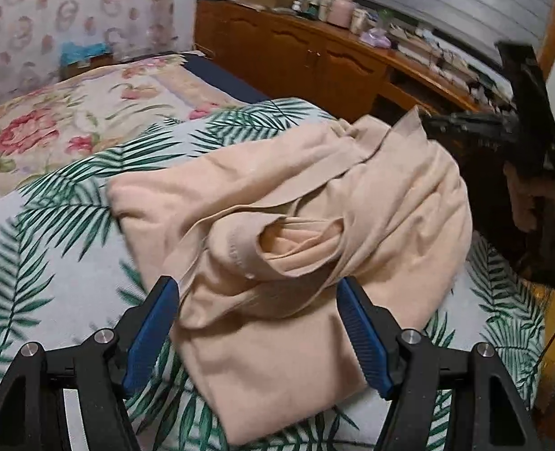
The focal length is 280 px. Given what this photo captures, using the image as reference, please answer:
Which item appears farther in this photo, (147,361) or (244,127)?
(244,127)

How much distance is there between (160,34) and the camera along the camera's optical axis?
1.434 meters

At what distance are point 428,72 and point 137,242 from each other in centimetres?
142.1

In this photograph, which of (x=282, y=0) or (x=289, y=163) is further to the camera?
(x=282, y=0)

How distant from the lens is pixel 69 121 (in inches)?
25.45

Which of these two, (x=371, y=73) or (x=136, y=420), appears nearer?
(x=136, y=420)

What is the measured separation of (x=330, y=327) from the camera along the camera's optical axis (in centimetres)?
13.2

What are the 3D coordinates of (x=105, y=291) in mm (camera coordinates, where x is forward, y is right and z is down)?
(141, -101, 40)

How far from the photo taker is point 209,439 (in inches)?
4.18

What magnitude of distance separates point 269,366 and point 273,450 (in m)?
0.049

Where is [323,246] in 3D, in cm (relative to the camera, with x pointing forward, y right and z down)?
(13.7, 2.3, 1.0)

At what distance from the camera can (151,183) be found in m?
0.170

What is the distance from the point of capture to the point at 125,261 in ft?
0.512

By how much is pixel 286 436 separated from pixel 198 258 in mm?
105

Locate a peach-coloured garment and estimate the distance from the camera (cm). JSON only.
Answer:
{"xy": [309, 234], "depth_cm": 14.6}

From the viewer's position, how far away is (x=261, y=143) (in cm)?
23.3

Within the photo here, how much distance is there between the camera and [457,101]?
914mm

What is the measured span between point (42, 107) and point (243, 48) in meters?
1.212

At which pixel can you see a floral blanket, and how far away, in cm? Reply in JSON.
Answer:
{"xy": [51, 125], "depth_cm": 61.9}
